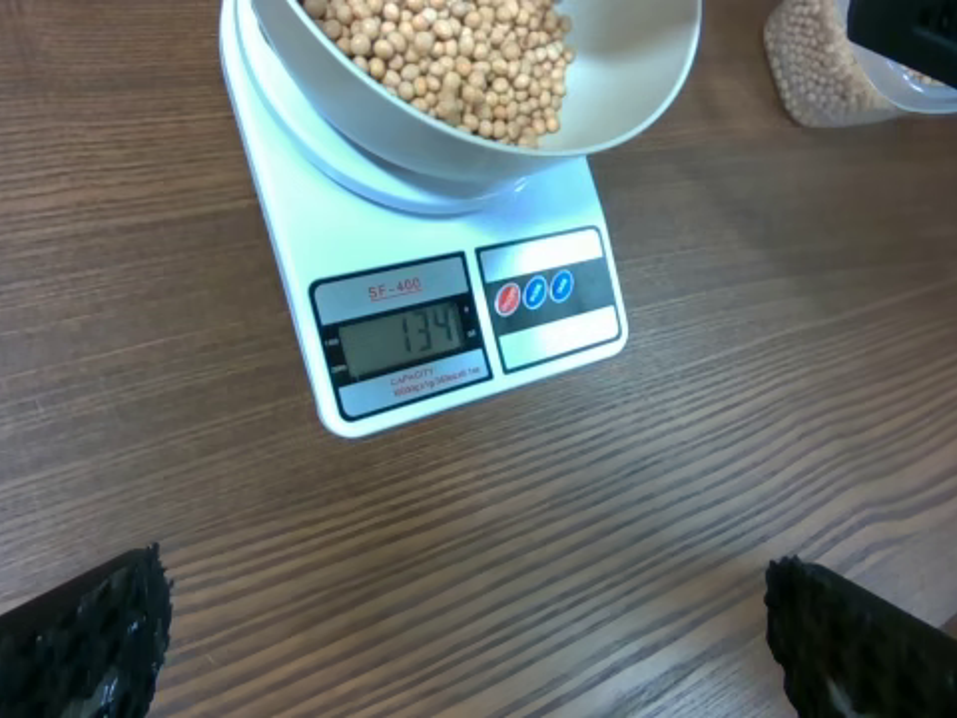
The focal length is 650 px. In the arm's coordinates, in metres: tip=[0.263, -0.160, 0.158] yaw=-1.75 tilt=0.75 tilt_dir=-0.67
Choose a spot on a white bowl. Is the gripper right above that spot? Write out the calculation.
White bowl: at (635, 36)
Spot straight below the gripper: (303, 523)
Offset right in the picture ~ 0.107 m
Offset up in the picture ~ 0.192 m
Picture right, in the arm's axes = (cos(yaw), sin(yaw)) = (cos(-1.75), sin(-1.75)) = (-0.178, -0.984)
Picture up, in the arm's axes = (-sin(yaw), cos(yaw)) = (0.984, -0.178)
Move = offset right * picture right + offset up * picture up = 0.107 * (-0.178, -0.984) + 0.192 * (0.984, -0.178) = (0.170, -0.139) m
Goal = tip + move = (0.263, -0.160) + (0.170, -0.139) = (0.433, -0.299) m
Length of the move = sqrt(0.170**2 + (-0.139)**2) = 0.220 m
Lined up (within 0.02 m)? 0.220 >= 0.02, so no
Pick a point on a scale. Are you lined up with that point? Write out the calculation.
Scale: at (453, 282)
Spot straight below the gripper: (303, 523)
Offset right in the picture ~ 0.052 m
Offset up in the picture ~ 0.098 m
Picture right, in the arm's axes = (cos(yaw), sin(yaw)) = (cos(-1.75), sin(-1.75)) = (-0.178, -0.984)
Picture up, in the arm's axes = (-sin(yaw), cos(yaw)) = (0.984, -0.178)
Move = offset right * picture right + offset up * picture up = 0.052 * (-0.178, -0.984) + 0.098 * (0.984, -0.178) = (0.087, -0.069) m
Goal = tip + move = (0.263, -0.160) + (0.087, -0.069) = (0.350, -0.229) m
Length of the move = sqrt(0.087**2 + (-0.069)**2) = 0.111 m
Lined up (within 0.02 m)? 0.111 >= 0.02, so no
